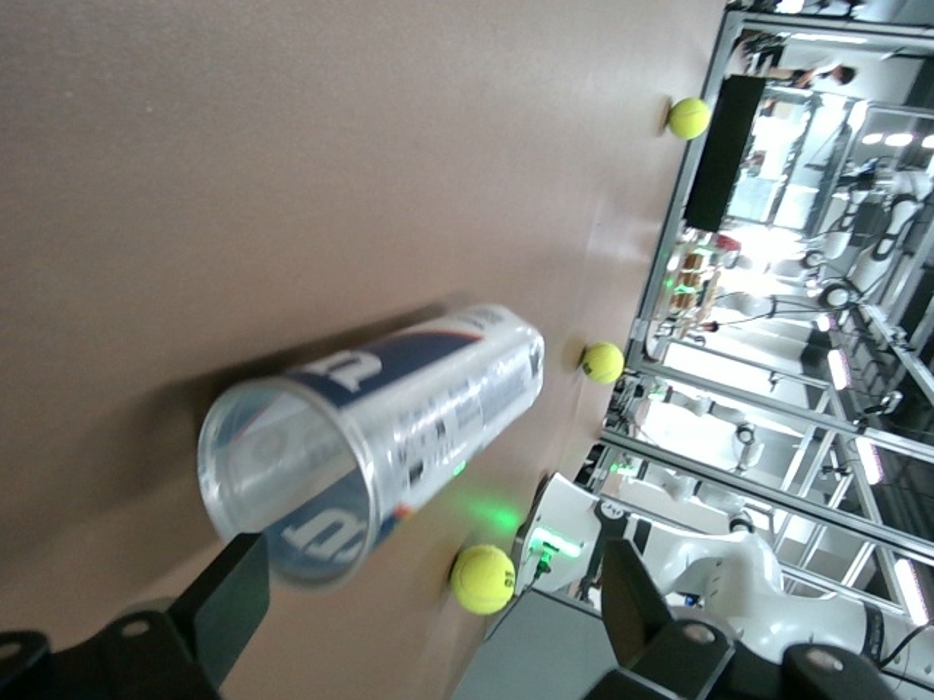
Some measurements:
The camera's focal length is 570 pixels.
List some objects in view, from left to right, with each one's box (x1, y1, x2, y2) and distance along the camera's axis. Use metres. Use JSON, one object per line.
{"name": "clear plastic tube container", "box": [198, 305, 544, 588], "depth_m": 0.199}
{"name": "yellow tennis ball", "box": [449, 545, 515, 615], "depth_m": 0.555}
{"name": "yellow tennis ball", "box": [581, 343, 625, 384], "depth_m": 0.916}
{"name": "yellow tennis ball", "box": [668, 98, 711, 140], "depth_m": 0.970}

